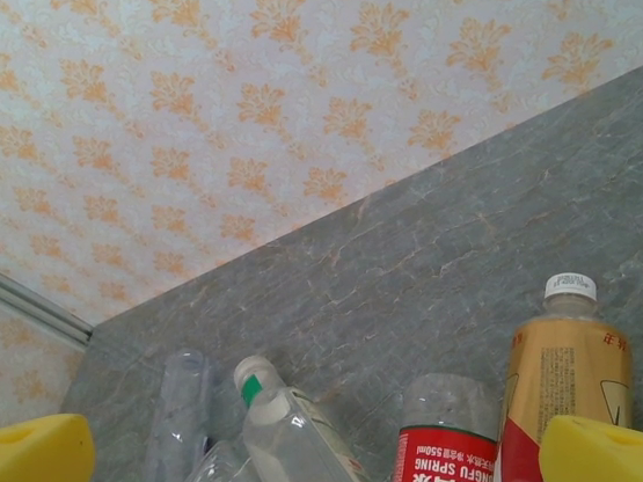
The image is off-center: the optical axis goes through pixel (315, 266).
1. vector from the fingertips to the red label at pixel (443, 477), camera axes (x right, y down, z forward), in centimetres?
[7.2, 8.4, 15.9]
